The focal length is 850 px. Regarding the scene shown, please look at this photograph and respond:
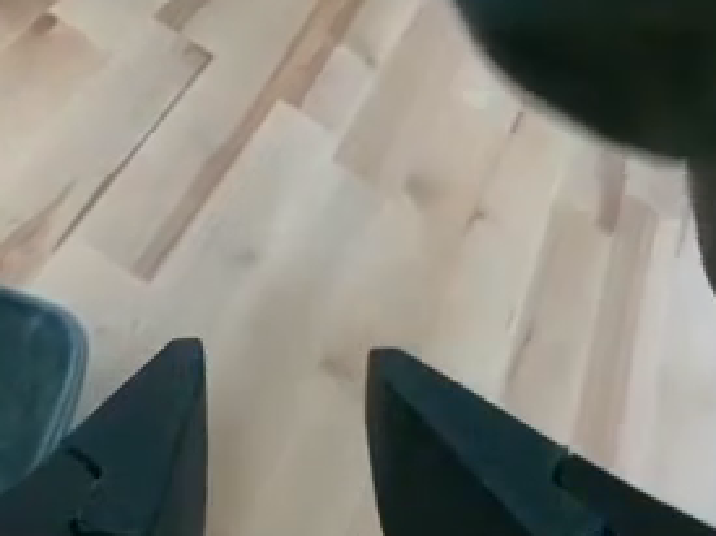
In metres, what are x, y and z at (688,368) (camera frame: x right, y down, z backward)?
(0.188, 0.057, -0.527)

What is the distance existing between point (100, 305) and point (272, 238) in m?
0.101

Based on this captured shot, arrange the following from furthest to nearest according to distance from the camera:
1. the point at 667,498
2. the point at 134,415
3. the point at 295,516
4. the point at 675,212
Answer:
the point at 675,212
the point at 667,498
the point at 295,516
the point at 134,415

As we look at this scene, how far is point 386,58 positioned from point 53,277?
0.909ft

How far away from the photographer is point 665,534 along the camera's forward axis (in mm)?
67

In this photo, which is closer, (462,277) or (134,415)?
(134,415)

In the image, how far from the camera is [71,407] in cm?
28.6

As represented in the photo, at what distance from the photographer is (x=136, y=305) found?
1.234 ft

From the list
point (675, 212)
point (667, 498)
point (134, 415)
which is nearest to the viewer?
point (134, 415)

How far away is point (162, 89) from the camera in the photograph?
44.7cm

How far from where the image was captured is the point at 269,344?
15.72 inches

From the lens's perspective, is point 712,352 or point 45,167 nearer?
point 45,167

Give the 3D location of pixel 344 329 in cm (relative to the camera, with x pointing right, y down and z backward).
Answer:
(-0.8, 3.0, -42.4)

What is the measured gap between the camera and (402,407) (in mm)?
93

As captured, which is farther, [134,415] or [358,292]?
[358,292]

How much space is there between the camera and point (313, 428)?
389mm

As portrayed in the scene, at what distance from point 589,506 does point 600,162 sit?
0.547 metres

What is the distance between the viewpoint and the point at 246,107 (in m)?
0.469

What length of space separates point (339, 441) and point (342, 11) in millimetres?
293

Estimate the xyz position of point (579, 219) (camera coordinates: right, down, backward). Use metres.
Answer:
(0.134, -0.030, -0.550)

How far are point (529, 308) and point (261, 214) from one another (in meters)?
0.162

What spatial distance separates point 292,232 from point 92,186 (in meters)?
0.106

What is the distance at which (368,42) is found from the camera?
1.793 feet
